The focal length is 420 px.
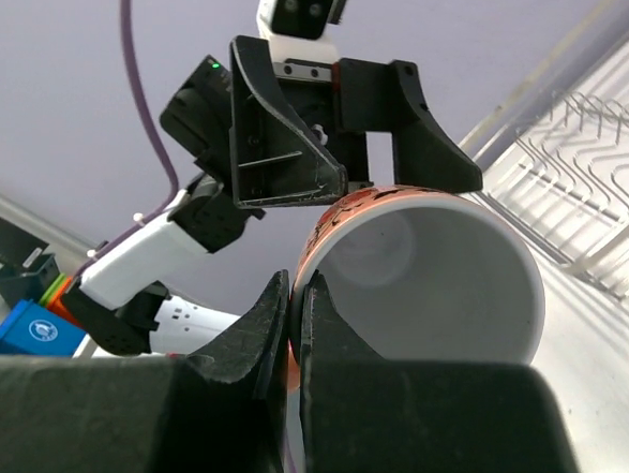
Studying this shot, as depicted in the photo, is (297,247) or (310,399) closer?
(310,399)

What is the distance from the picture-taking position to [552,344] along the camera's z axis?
0.452m

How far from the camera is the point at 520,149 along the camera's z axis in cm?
67.6

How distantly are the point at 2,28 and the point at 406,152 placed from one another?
654mm

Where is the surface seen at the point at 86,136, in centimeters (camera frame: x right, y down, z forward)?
(-37.3, -16.3, 67.8)

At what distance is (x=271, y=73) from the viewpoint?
0.795 feet

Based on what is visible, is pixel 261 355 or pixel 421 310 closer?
pixel 261 355

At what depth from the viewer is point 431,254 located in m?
0.181

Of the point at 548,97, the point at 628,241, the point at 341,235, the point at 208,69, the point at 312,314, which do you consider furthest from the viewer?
the point at 548,97

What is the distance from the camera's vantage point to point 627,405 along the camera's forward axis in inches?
14.47

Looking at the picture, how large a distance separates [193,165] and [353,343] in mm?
666

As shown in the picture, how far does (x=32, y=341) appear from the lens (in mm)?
2288

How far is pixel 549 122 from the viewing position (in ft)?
2.147

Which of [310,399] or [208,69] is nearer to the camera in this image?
[310,399]

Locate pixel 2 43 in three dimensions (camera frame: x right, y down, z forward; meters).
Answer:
(-0.461, -0.285, 0.610)

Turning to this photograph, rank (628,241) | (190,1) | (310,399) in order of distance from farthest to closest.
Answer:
(190,1), (628,241), (310,399)

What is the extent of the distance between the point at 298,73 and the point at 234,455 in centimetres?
26.3

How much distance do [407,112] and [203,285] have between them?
661mm

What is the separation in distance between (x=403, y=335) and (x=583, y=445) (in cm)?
31.8

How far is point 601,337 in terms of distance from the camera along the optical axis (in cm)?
41.7

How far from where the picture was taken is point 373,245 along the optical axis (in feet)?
0.652

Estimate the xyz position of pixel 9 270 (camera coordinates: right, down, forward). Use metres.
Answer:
(-1.902, 0.213, 2.597)

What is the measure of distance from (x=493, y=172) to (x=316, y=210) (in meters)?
0.313
